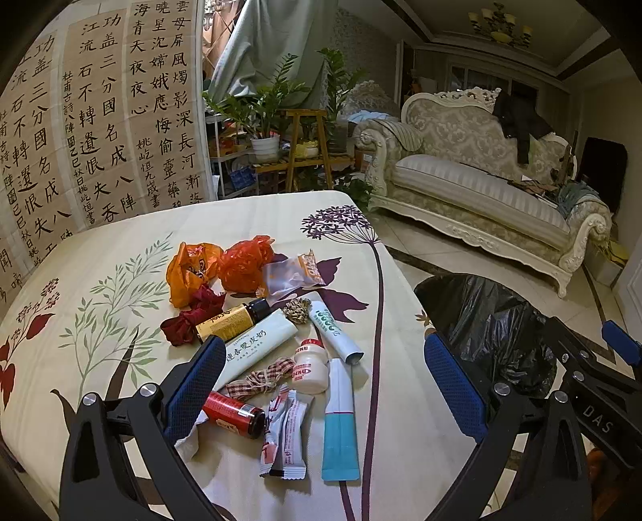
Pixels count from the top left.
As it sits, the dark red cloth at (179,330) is 3 cm tall.
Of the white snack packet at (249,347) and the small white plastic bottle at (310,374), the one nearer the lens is the small white plastic bottle.
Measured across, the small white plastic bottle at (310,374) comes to 2 cm.
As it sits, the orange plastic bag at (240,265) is 5 cm tall.
